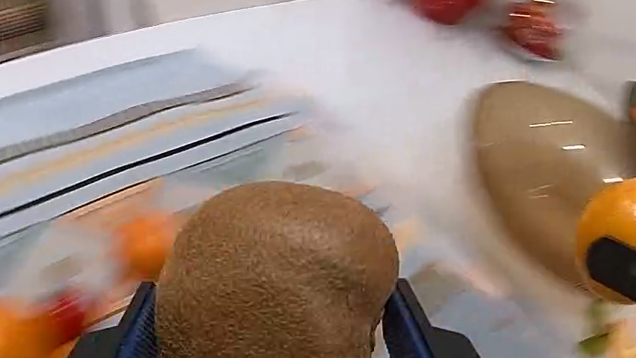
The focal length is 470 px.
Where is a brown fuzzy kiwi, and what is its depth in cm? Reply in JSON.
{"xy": [275, 306], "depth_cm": 9.2}
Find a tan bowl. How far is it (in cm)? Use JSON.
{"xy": [538, 173], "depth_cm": 41.0}
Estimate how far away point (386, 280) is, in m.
0.106
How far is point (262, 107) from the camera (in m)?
0.432
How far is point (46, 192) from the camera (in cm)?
32.7
